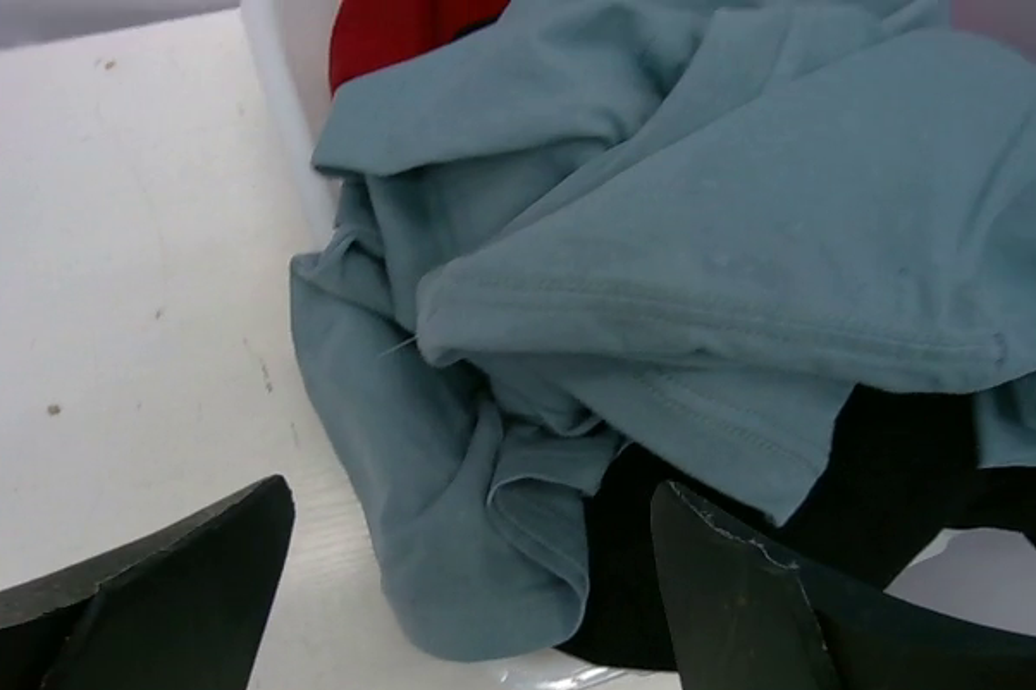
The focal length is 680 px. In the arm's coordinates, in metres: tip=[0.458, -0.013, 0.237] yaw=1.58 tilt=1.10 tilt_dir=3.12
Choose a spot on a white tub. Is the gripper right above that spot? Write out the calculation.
White tub: pixel (283, 52)
Spot straight below the gripper: (464, 527)
Gap right in the image ≈ -0.083 m
Gap up in the image ≈ 0.207 m
Image right, in the arm's axes = (cos(yaw), sin(yaw)) = (cos(1.58), sin(1.58)) = (-0.009, 1.000)
Image up, in the arm's axes = (-sin(yaw), cos(yaw)) = (-1.000, -0.009)
Move = gap right × image right + gap up × image up = -0.083 × (-0.009, 1.000) + 0.207 × (-1.000, -0.009) = (-0.206, -0.085) m
Target = tip + move = (0.458, -0.013) + (-0.206, -0.085) = (0.252, -0.098) m
Length of the move = √((-0.206)² + (-0.085)²) = 0.223 m
Lined up (within 0.02 m)? 0.223 ≥ 0.02, so no
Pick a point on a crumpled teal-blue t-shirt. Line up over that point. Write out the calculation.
Crumpled teal-blue t-shirt: pixel (672, 224)
Spot straight below the gripper: (464, 527)
Gap right in the image ≈ 0.059 m
Gap up in the image ≈ 0.081 m
Image right, in the arm's axes = (cos(yaw), sin(yaw)) = (cos(1.58), sin(1.58)) = (-0.009, 1.000)
Image up, in the arm's axes = (-sin(yaw), cos(yaw)) = (-1.000, -0.009)
Move = gap right × image right + gap up × image up = 0.059 × (-0.009, 1.000) + 0.081 × (-1.000, -0.009) = (-0.082, 0.058) m
Target = tip + move = (0.458, -0.013) + (-0.082, 0.058) = (0.376, 0.045) m
Length of the move = √((-0.082)² + 0.058²) = 0.100 m
Lined up already (within 0.02 m)? 0.100 ≥ 0.02, so no
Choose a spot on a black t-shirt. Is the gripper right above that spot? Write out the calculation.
Black t-shirt: pixel (875, 465)
Spot straight below the gripper: (464, 527)
Gap right in the image ≈ 0.143 m
Gap up in the image ≈ 0.020 m
Image right, in the arm's axes = (cos(yaw), sin(yaw)) = (cos(1.58), sin(1.58)) = (-0.009, 1.000)
Image up, in the arm's axes = (-sin(yaw), cos(yaw)) = (-1.000, -0.009)
Move = gap right × image right + gap up × image up = 0.143 × (-0.009, 1.000) + 0.020 × (-1.000, -0.009) = (-0.021, 0.143) m
Target = tip + move = (0.458, -0.013) + (-0.021, 0.143) = (0.437, 0.130) m
Length of the move = √((-0.021)² + 0.143²) = 0.145 m
Lined up (within 0.02 m)? 0.145 ≥ 0.02, so no
